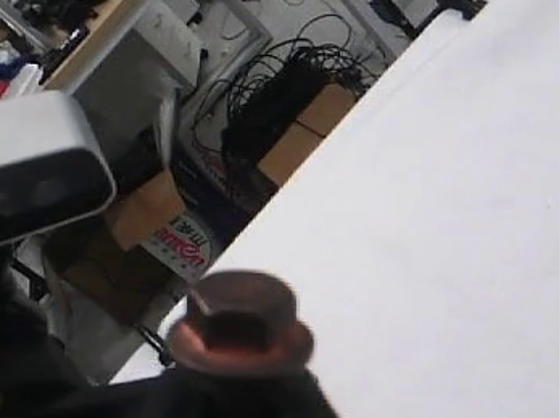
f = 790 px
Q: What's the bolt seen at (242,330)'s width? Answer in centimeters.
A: 1.9
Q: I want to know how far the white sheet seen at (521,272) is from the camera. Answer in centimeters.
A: 48.1
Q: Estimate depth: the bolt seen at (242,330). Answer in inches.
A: 4.3
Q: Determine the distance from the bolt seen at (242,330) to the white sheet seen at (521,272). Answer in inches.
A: 16.1
